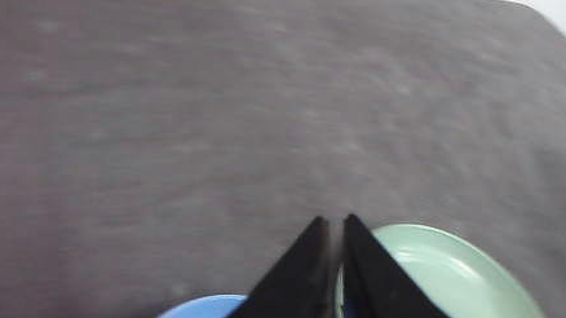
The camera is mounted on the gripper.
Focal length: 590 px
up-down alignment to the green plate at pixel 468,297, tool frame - 11.0 inches down
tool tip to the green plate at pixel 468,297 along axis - 12.4 inches
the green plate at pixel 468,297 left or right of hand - right
